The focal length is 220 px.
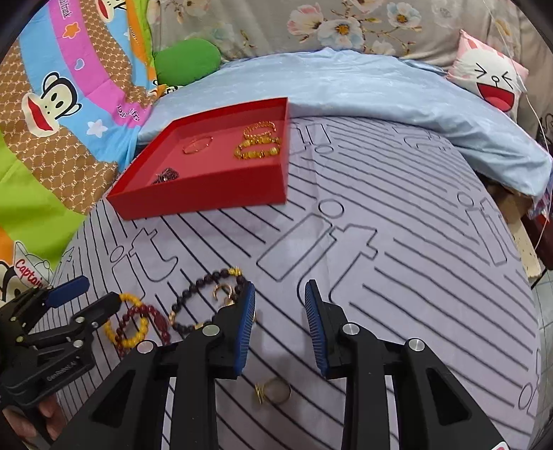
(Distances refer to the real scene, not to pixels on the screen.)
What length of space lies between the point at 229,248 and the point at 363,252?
0.401 ft

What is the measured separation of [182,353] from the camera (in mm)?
61

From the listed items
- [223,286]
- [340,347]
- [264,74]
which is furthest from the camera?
[264,74]

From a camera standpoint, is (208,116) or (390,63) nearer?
(208,116)

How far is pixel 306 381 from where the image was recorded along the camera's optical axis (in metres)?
0.119

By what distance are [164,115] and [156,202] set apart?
375 mm

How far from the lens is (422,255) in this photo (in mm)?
162

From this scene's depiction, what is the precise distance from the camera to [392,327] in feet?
0.431

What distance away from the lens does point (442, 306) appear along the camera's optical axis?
0.130m

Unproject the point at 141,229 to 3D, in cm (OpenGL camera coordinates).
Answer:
(-17.6, -0.4, -24.8)

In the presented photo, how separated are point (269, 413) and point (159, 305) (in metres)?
0.135

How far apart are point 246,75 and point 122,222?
25.81 inches

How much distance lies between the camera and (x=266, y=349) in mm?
139

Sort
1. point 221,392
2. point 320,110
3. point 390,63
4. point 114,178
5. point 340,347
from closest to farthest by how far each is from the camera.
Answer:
point 340,347 → point 221,392 → point 320,110 → point 114,178 → point 390,63

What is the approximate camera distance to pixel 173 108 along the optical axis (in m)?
0.495

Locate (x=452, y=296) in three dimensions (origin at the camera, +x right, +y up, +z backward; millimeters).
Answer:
(146, -57, -131)

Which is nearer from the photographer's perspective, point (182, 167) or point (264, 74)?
point (182, 167)

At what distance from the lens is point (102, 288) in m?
0.195

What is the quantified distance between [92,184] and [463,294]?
629 millimetres

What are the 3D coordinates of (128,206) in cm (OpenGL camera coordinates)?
(-19.4, 2.6, -24.1)

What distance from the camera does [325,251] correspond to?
0.608 feet

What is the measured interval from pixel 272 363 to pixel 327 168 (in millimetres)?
222
